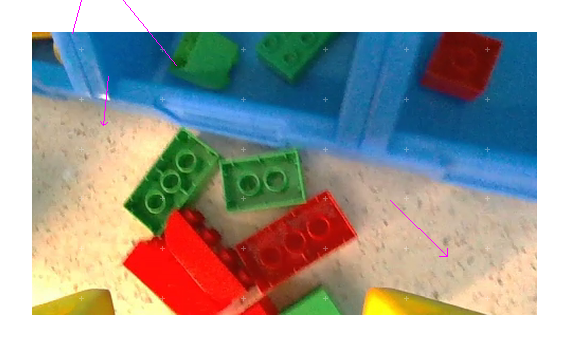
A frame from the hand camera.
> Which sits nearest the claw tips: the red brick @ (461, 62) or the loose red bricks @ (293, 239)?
the loose red bricks
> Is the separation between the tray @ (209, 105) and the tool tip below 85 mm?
no
